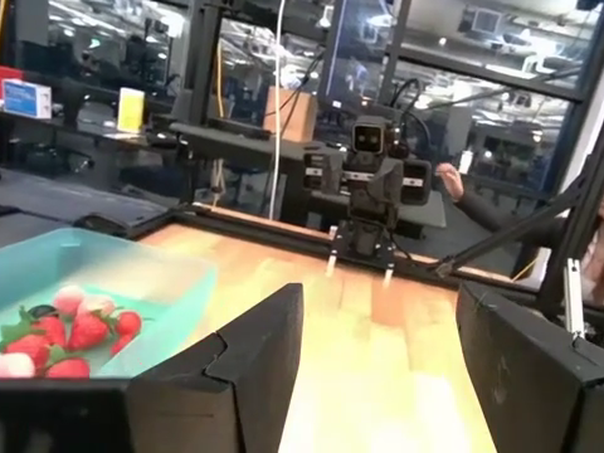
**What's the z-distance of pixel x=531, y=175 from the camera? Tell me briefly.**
3427 mm from the camera.

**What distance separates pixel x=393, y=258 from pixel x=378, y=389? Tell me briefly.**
~385 mm

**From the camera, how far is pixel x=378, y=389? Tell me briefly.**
412 mm.

